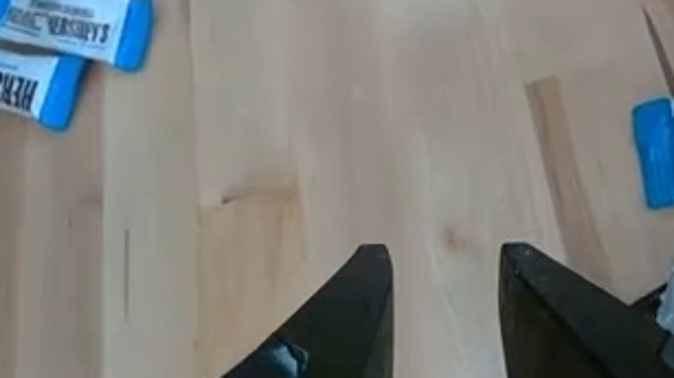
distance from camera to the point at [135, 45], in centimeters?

About 31.2 cm

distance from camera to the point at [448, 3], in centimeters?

About 25.8 cm

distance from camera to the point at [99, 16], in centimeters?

About 31.6 cm

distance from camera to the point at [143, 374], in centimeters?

About 27.0 cm

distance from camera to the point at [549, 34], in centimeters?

About 23.8 cm

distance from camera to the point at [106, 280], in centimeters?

About 29.0 cm

